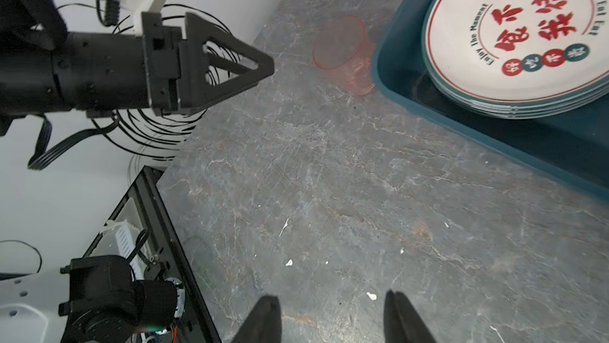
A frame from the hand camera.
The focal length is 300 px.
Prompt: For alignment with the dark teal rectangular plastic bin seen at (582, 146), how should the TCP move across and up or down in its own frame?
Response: 22.6 centimeters to the right / 3.9 centimeters down.

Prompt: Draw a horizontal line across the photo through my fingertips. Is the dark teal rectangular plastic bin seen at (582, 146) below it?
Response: No.

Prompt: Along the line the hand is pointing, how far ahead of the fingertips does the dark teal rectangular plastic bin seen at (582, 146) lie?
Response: 16.8 centimeters.

